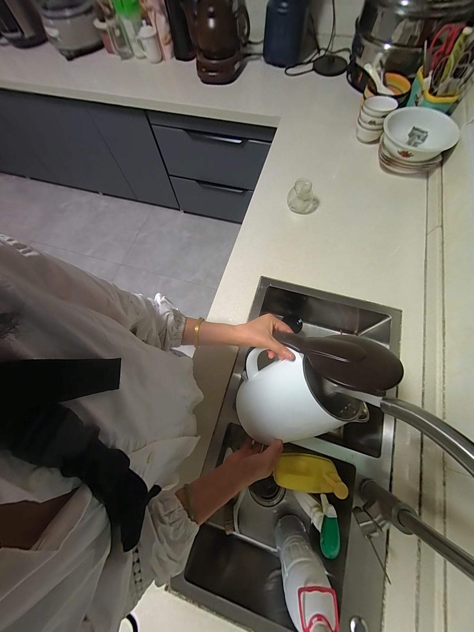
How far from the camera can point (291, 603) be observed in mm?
402

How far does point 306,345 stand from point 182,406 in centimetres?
24.4

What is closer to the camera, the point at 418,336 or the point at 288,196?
the point at 418,336

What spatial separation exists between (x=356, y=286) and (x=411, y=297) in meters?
0.153

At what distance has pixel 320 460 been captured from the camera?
0.517 meters

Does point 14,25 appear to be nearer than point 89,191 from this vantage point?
Yes

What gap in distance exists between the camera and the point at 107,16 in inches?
39.83

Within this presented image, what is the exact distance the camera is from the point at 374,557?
1.438ft

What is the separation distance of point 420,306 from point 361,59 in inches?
41.12

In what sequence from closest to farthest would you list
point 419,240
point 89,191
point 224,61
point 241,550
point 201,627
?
1. point 201,627
2. point 241,550
3. point 419,240
4. point 224,61
5. point 89,191

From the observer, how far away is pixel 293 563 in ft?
1.459

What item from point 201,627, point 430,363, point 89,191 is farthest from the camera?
point 89,191

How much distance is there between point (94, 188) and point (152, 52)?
3.315 ft

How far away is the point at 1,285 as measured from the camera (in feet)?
0.511

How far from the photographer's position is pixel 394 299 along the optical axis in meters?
0.631

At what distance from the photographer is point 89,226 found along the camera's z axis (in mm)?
1704

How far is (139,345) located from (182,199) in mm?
1590

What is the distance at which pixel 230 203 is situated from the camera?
1.479 metres

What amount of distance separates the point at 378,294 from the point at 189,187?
1364mm

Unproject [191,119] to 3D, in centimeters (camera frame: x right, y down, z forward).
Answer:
(-21.8, -93.6, 103.7)

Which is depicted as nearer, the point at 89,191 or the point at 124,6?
the point at 124,6

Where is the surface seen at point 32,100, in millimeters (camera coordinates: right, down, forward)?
(-1036, -1090, 1099)

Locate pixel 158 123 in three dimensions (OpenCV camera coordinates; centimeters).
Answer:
(-39.9, -97.9, 110.3)
